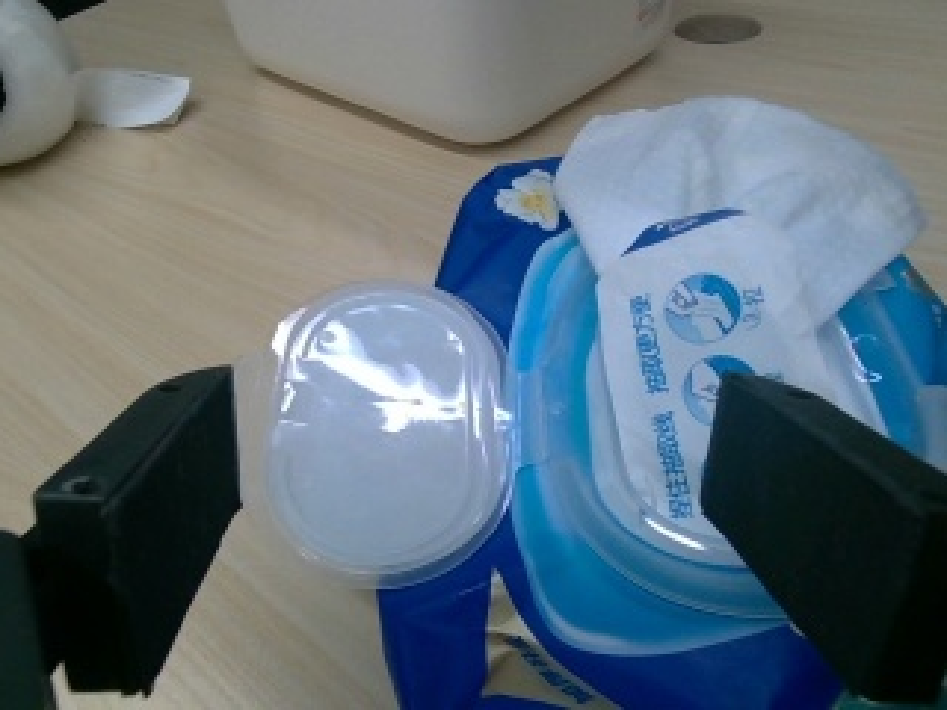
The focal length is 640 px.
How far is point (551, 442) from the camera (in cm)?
15.2
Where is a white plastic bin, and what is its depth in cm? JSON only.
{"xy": [448, 60], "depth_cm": 29.0}
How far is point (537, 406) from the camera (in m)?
0.159
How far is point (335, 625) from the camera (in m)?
0.168
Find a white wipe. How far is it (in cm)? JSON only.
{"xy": [741, 178], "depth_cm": 16.1}
